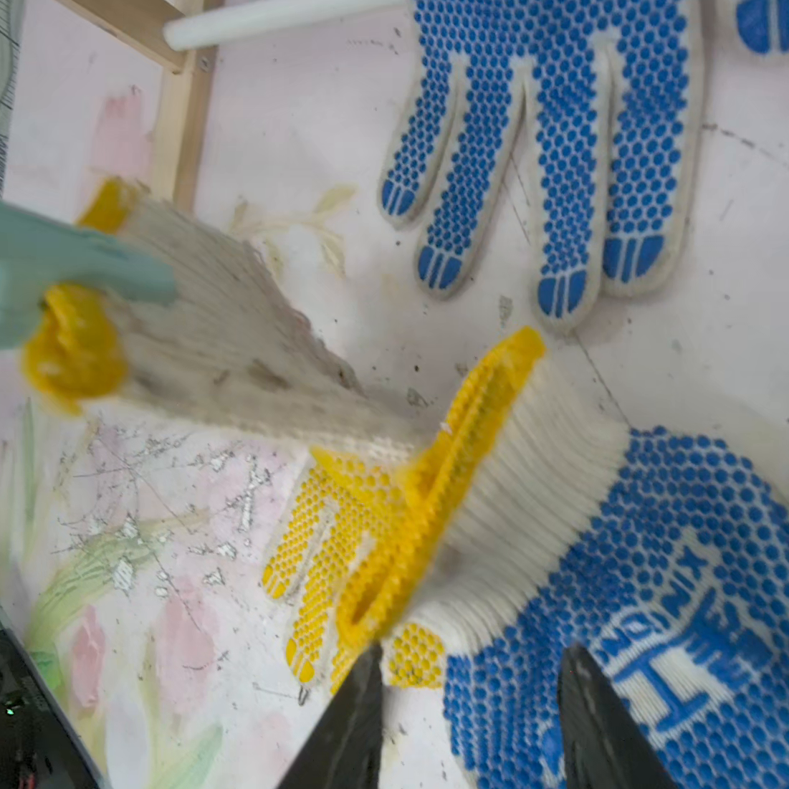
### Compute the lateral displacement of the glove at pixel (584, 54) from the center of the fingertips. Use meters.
Just about 0.035 m to the right.

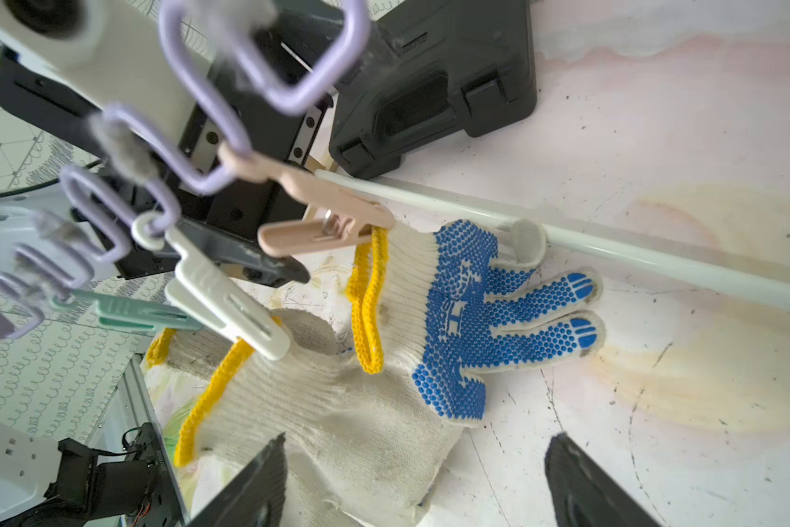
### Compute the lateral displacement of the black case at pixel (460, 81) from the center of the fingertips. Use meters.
Just about 0.039 m to the right.

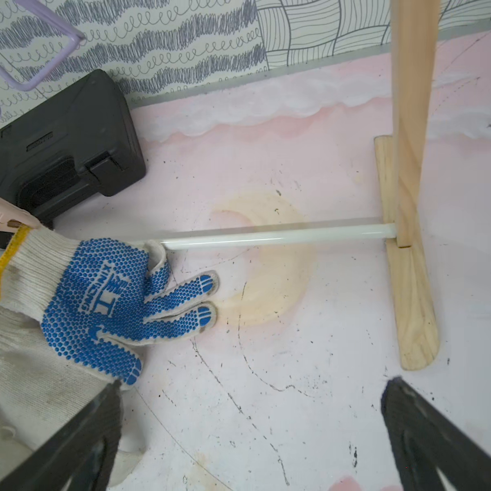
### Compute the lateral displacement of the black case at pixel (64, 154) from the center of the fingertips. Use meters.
Just about 0.249 m to the left.

